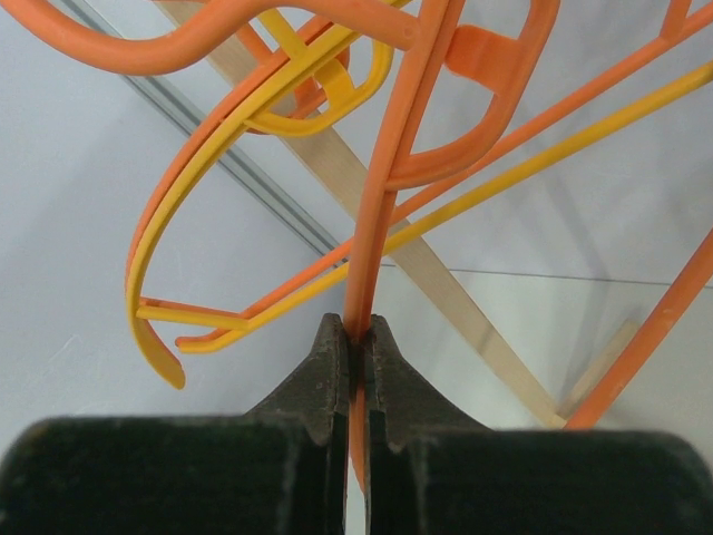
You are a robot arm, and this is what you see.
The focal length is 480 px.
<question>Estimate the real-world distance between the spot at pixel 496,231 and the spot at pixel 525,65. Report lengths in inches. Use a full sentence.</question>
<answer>The distance separating the spot at pixel 496,231 and the spot at pixel 525,65 is roughly 20.2 in.</answer>
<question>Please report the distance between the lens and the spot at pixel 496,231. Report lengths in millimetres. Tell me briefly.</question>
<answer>The spot at pixel 496,231 sits 590 mm from the camera.</answer>
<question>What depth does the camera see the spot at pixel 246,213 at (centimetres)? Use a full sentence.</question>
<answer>The z-distance from the camera to the spot at pixel 246,213 is 75.5 cm.</answer>
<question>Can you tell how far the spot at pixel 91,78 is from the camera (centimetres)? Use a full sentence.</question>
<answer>The range from the camera to the spot at pixel 91,78 is 59.7 cm.</answer>
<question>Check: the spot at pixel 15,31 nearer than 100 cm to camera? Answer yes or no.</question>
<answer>Yes</answer>
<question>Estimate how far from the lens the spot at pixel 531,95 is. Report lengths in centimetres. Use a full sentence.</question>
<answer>The estimated depth of the spot at pixel 531,95 from the camera is 39.6 cm.</answer>
